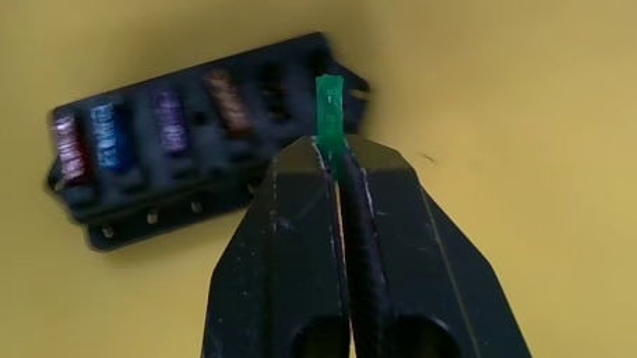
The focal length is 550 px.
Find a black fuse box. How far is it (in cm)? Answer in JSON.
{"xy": [166, 153], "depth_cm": 15.9}
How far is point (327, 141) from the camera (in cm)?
9.1
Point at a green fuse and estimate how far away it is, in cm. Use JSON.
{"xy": [328, 84], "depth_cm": 9.8}
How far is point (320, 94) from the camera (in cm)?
9.7
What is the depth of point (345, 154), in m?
0.084
